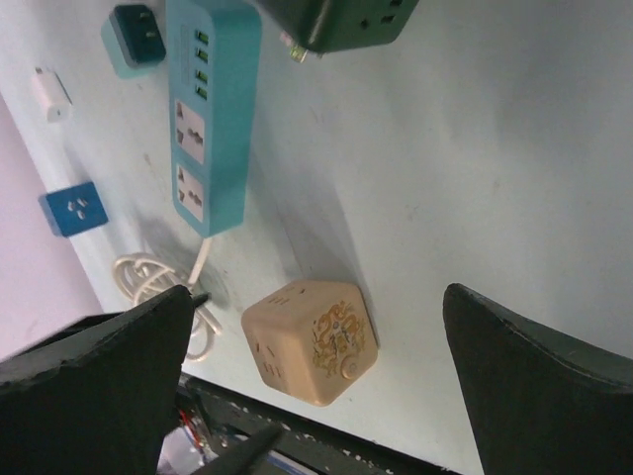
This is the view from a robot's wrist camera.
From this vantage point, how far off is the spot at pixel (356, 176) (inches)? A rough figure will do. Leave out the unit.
9
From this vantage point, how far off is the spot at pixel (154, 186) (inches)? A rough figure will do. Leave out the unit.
17
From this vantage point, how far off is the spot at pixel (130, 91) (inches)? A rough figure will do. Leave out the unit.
15
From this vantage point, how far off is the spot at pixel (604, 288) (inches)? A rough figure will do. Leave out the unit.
6
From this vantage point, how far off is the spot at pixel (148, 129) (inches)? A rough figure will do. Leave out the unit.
15
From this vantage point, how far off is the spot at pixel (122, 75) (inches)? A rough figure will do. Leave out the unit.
13
